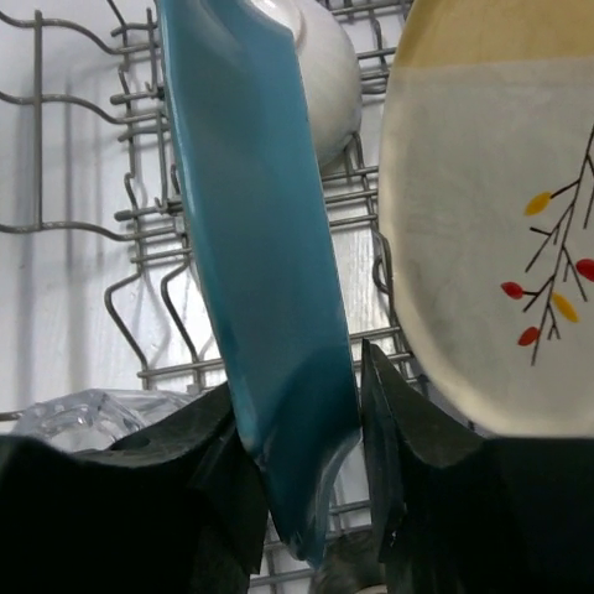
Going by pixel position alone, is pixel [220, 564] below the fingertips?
Yes
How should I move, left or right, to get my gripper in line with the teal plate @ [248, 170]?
Left
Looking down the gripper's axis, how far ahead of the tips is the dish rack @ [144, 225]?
14.7 cm
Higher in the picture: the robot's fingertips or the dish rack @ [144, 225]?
The dish rack @ [144, 225]
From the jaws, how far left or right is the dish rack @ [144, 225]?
Left by 11.9 cm
